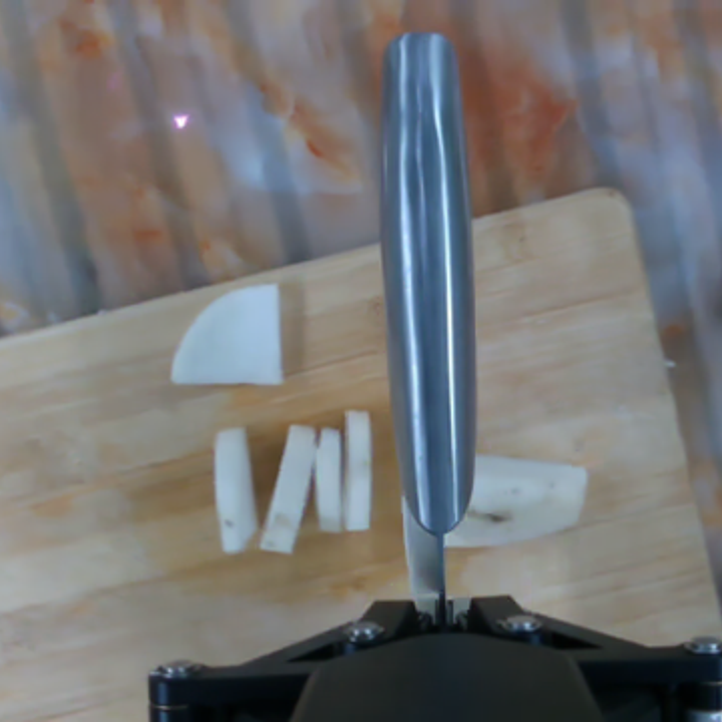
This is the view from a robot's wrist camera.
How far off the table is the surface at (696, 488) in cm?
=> Its height is 0.0 centimeters.
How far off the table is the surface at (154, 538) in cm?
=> It's 1.8 centimeters up.
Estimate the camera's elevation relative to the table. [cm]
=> The camera is at 34.7 centimeters.
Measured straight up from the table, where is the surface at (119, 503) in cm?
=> It's 1.8 centimeters up.
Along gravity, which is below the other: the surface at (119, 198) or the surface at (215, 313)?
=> The surface at (119, 198) is lower.
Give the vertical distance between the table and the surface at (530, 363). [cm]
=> Its height is 1.7 centimeters.
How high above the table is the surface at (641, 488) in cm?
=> Its height is 1.8 centimeters.
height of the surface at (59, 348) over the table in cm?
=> It's 1.7 centimeters up.
